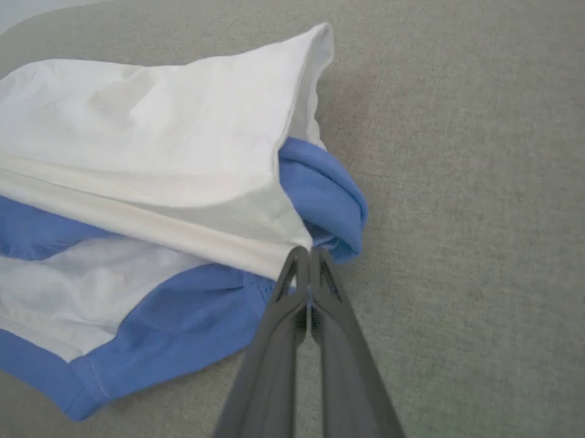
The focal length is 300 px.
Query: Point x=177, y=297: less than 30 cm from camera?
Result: yep
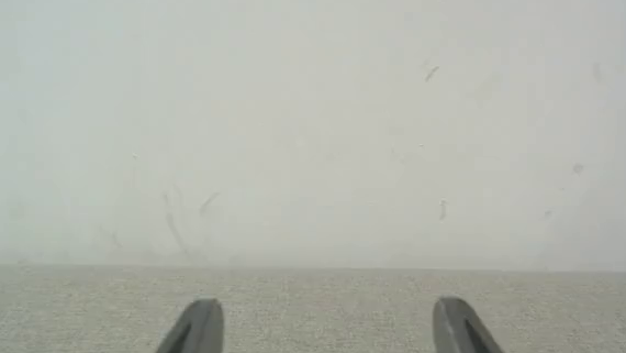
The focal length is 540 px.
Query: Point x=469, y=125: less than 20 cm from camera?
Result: nope
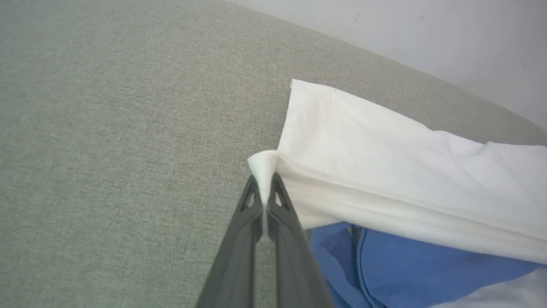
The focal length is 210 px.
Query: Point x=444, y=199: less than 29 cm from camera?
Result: yep
